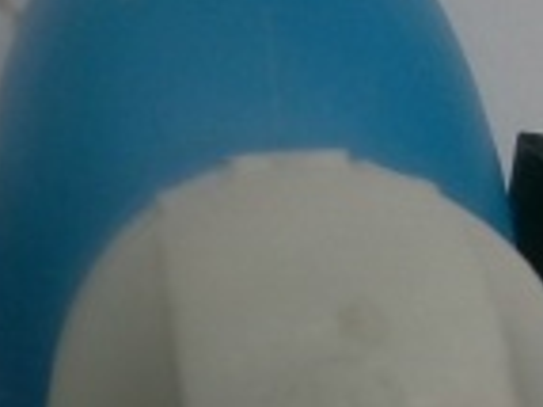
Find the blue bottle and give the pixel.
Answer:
(218, 135)

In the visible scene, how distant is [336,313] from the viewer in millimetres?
46

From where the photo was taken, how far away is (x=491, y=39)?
0.827 ft

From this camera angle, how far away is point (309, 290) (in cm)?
4.2

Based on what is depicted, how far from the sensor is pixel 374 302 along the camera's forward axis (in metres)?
0.048

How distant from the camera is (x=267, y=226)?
0.159 ft

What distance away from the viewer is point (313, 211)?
0.175 feet

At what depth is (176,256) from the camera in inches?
1.66

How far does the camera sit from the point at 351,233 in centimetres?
5.2

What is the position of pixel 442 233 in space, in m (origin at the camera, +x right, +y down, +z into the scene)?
(0.008, 0.001, 0.044)

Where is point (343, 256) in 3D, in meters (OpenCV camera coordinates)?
(0.004, 0.003, 0.050)
